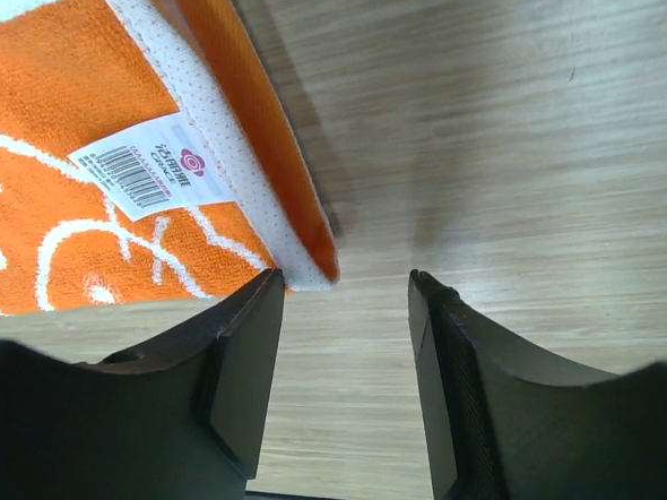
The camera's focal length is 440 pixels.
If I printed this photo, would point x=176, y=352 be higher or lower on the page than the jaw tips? lower
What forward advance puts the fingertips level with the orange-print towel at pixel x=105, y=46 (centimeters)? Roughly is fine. 3
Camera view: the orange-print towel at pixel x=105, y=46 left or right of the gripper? left
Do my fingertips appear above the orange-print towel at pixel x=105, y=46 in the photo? no
